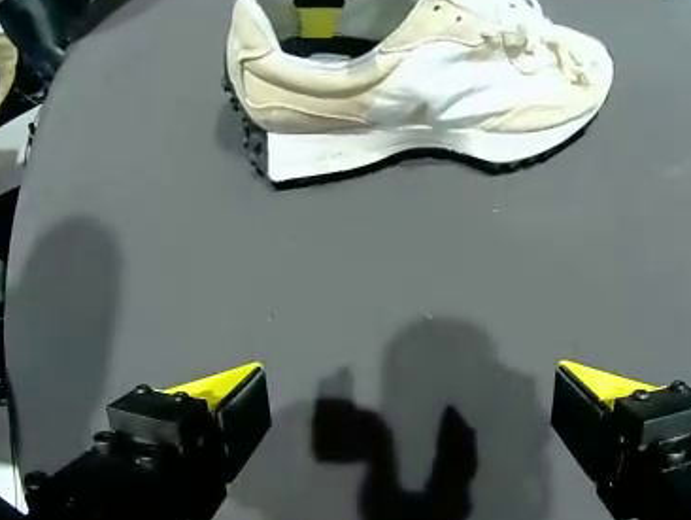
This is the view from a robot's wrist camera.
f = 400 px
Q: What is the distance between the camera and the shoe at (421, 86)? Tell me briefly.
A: Somewhere near 20.2 centimetres.
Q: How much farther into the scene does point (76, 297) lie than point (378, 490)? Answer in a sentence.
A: It's 5.4 centimetres deeper.
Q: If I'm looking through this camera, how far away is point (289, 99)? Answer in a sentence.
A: I'd estimate 20.9 centimetres.
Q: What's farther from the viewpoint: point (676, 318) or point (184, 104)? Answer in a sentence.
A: I'd go with point (184, 104).
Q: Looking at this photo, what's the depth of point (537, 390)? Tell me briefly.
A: 21.6 centimetres from the camera.
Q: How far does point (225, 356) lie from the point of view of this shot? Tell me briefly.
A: Close to 23.9 centimetres.
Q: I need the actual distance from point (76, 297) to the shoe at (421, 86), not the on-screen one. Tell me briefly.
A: Around 28.7 centimetres.
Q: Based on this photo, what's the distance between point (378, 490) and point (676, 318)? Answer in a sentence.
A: It's about 24.1 centimetres.
